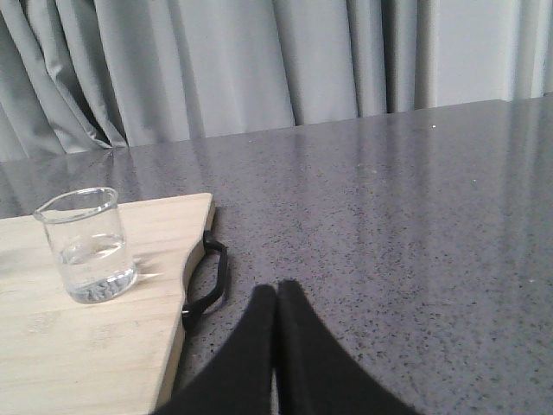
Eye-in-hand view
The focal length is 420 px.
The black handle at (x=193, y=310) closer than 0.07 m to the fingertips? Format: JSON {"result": false}
